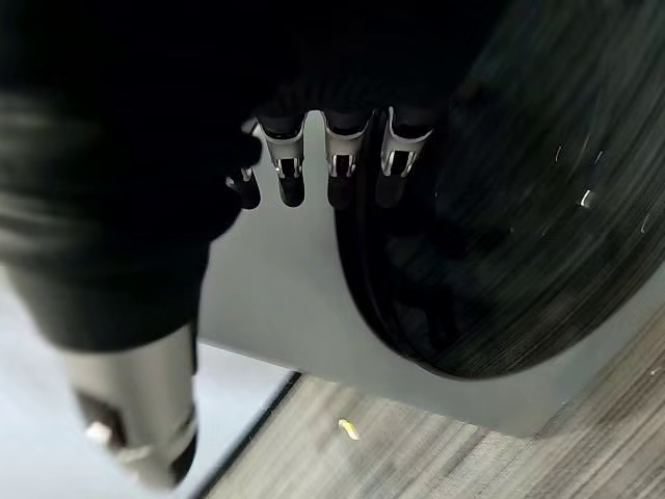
Estimate how far from the lens the surface at column 53, row 449 is.
Options: 23.4 in | 33.8 in
33.8 in

Length of the straight line joining the surface at column 150, row 260 and the surface at column 352, row 183?
Options: 9.4 in | 4.9 in
4.9 in

Of the surface at column 404, row 120 and the surface at column 439, row 449, which sits deeper in the scene?
Options: the surface at column 404, row 120 | the surface at column 439, row 449
the surface at column 439, row 449

Give the depth of the surface at column 352, row 183 relative to the camera.
Options: 6.3 in | 26.6 in | 13.0 in | 3.1 in
6.3 in

Which of the surface at column 549, row 402 or the surface at column 236, row 232 is the shorter distance from the camera?
Options: the surface at column 549, row 402 | the surface at column 236, row 232
the surface at column 236, row 232

Find the depth of the surface at column 150, row 260.
Options: 1.0 in | 2.0 in
2.0 in

